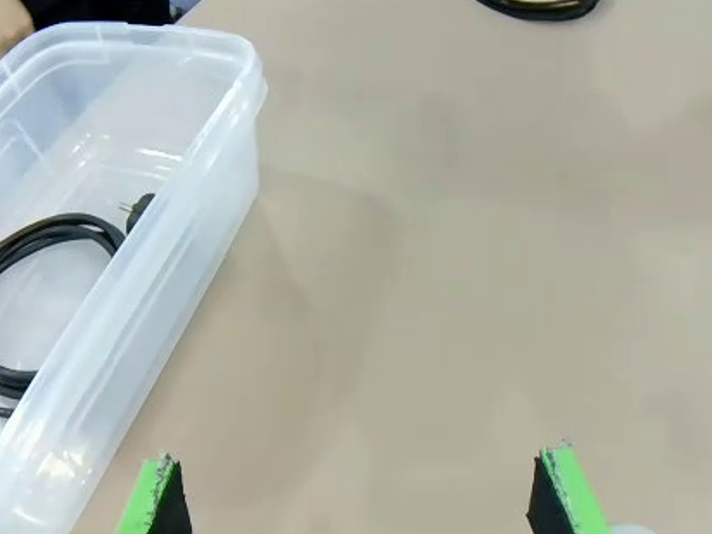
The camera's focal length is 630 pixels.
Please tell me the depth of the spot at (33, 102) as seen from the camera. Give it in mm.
422 millimeters.
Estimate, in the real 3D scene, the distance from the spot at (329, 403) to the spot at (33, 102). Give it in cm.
31.4 centimeters.
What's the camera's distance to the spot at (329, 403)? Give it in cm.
35.6 centimeters.
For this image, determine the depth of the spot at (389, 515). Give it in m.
0.316 meters.
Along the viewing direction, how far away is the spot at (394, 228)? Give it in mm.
427 millimeters.
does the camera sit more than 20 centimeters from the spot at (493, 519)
Yes.
